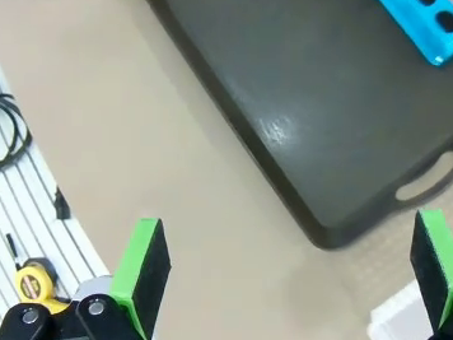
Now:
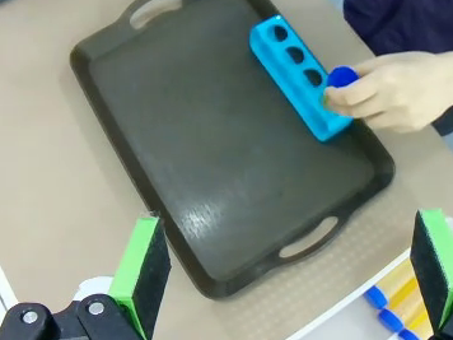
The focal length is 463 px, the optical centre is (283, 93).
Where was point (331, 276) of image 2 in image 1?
[450, 217]
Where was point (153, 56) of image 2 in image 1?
out of view
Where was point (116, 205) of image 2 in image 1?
[210, 151]
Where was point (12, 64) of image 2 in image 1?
[75, 4]
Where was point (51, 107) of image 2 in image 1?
[126, 47]
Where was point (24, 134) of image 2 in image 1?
[98, 80]
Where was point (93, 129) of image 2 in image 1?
[177, 67]
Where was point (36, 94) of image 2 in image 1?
[107, 35]
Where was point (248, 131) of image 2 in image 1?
[354, 58]
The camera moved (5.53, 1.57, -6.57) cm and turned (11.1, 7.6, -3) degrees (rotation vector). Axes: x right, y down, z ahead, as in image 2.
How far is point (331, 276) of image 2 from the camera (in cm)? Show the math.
Match in image 1: (450, 217)
Lens distortion: too large to triangulate
Depth by eye ≈ 53.4 cm
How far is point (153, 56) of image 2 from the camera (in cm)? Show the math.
Match in image 1: out of view, so can't triangulate
Depth by eye ≈ 62.8 cm
